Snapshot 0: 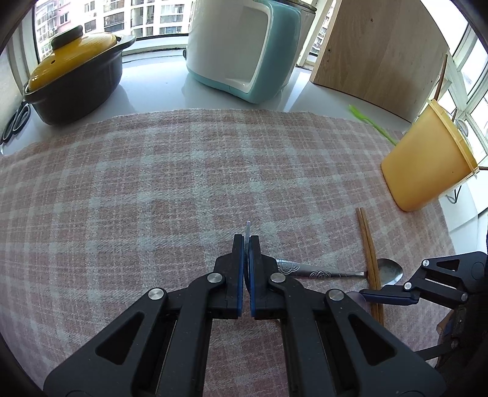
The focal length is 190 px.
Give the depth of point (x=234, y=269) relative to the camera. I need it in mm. 87
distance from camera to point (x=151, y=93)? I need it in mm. 204
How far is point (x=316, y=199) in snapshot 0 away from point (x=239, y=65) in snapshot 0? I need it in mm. 171
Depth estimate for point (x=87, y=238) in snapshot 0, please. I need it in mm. 107
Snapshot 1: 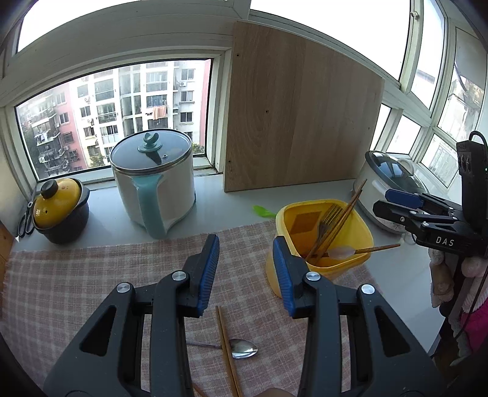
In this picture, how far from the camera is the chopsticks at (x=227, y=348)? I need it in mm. 204
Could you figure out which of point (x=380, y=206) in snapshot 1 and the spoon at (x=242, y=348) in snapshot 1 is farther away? spoon at (x=242, y=348) in snapshot 1
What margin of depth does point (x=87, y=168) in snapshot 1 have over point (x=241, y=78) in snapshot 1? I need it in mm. 83
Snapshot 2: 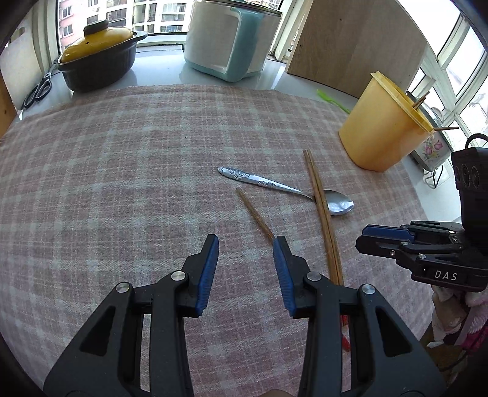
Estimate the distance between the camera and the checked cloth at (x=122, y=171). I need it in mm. 164
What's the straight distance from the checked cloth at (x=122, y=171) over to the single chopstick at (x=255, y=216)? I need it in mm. 144
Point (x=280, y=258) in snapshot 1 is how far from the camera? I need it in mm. 97
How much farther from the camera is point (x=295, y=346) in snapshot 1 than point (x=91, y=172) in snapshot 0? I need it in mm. 85
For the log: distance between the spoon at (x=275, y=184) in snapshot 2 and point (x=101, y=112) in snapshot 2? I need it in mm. 258
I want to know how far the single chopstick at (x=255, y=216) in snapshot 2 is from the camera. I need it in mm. 179
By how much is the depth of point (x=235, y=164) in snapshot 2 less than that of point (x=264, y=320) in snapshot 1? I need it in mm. 47
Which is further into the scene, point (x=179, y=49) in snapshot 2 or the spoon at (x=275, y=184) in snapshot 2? point (x=179, y=49) in snapshot 2
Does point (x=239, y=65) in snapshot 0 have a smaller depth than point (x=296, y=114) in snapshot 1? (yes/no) yes
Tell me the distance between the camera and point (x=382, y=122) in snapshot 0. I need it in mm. 343
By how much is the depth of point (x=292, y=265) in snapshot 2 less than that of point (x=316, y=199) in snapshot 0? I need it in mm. 86
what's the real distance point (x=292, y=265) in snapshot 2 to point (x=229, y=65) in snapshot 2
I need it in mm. 275
